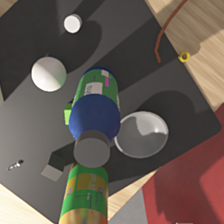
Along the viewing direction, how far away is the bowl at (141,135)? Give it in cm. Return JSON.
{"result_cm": 39.0}
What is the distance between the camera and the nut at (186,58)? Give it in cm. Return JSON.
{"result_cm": 33.8}
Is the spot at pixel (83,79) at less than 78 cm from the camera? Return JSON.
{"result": true}
